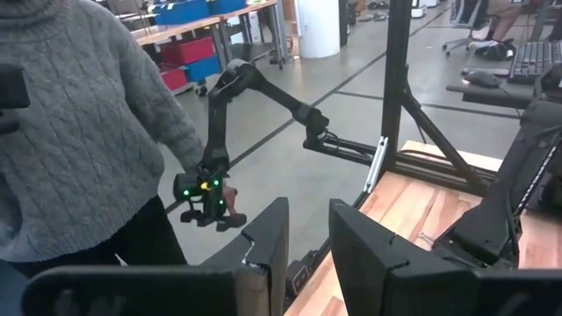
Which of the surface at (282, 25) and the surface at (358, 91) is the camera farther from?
surface at (282, 25)

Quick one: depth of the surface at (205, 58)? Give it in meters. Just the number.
3.23

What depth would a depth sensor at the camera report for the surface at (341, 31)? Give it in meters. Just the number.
4.64

